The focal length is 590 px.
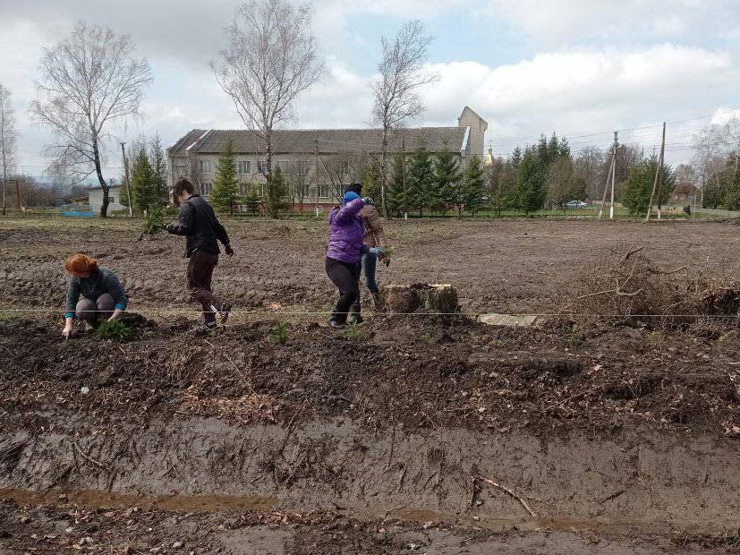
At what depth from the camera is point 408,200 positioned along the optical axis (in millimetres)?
40588

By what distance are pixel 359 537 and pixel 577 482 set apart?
178 centimetres

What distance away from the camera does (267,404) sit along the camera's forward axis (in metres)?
5.15

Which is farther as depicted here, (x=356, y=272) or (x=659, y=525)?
(x=356, y=272)

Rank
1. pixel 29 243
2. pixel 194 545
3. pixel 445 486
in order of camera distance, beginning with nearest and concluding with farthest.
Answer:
pixel 194 545 → pixel 445 486 → pixel 29 243

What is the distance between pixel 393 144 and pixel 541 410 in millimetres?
48593

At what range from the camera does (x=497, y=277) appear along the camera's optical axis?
12.6 metres

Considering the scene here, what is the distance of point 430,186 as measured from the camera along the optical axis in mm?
40261

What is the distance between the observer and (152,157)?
1939 inches

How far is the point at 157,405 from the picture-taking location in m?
5.29

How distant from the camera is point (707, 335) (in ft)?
19.8

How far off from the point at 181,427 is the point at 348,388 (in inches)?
58.1

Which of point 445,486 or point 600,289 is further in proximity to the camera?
point 600,289

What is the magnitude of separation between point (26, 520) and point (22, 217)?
39.6 metres

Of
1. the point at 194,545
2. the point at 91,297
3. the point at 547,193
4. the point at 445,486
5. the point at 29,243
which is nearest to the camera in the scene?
the point at 194,545

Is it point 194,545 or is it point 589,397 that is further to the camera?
point 589,397

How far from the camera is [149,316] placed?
8214mm

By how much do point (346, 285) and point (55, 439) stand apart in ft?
10.2

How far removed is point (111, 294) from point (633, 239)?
20512 millimetres

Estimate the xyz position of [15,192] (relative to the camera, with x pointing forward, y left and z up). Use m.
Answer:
(57.45, 33.77, 8.03)

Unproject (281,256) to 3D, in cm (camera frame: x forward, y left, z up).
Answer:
(1627, 243, 57)

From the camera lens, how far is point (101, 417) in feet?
17.2

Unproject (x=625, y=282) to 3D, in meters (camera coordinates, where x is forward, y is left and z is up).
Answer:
(6.55, -2.88, -0.06)
